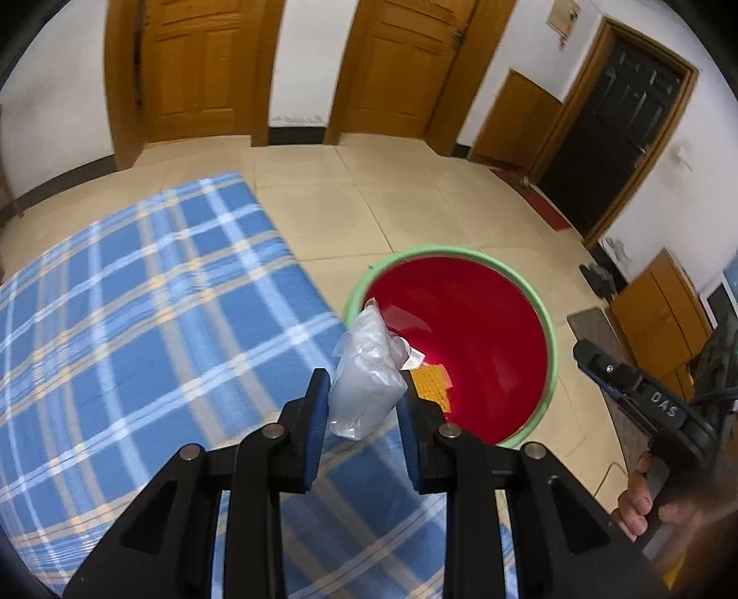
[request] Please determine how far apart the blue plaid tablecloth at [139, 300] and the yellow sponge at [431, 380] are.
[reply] approximately 38.5 cm
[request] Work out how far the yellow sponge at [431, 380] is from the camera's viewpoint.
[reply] approximately 40.8 cm
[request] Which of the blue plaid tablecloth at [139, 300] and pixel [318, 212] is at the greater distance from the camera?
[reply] pixel [318, 212]
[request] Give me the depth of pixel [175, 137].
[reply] approximately 131.7 cm
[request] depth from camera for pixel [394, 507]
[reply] approximately 14.4 cm
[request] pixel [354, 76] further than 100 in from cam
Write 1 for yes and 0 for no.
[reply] 0
